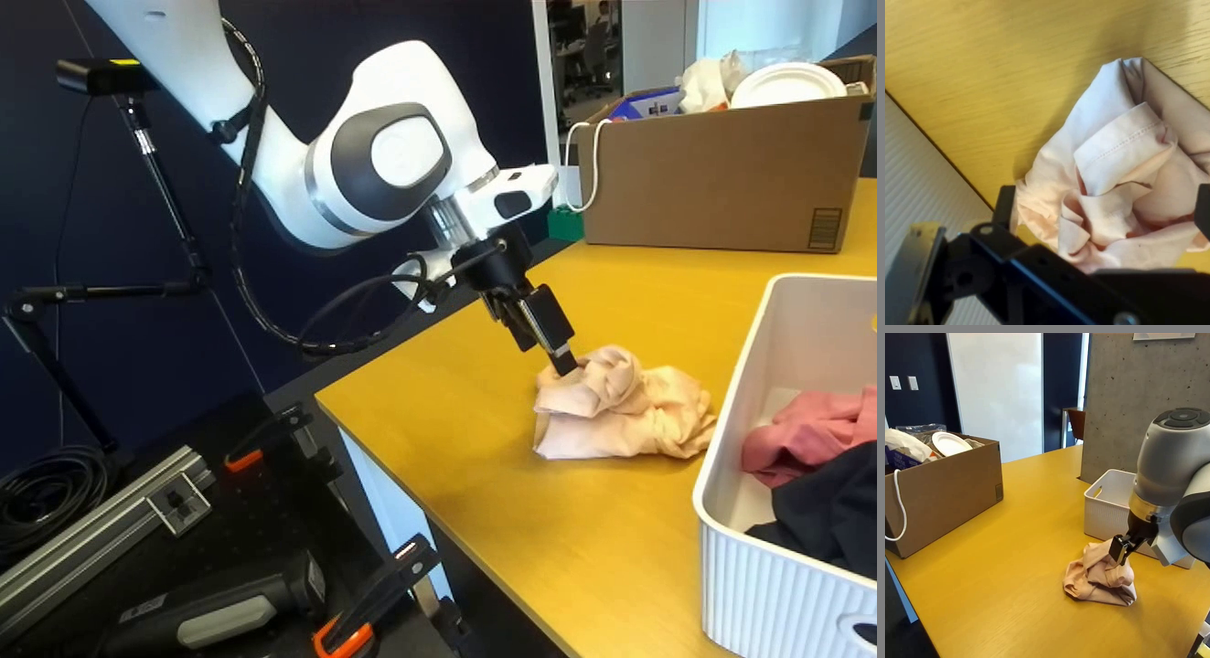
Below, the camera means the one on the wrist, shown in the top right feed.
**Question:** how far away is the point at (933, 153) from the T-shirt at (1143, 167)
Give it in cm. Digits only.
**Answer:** 21.5

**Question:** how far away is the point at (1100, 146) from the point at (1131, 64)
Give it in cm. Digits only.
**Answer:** 6.9

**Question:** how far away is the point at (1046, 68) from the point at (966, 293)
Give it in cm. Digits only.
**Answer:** 20.8

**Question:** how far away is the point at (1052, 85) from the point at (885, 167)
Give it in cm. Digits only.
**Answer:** 16.1

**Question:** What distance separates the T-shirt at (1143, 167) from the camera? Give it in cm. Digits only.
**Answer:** 25.2

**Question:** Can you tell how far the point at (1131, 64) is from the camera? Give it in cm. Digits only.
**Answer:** 25.6

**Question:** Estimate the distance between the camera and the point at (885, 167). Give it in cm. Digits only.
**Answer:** 28.8

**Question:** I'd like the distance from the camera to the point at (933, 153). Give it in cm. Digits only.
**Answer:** 34.6

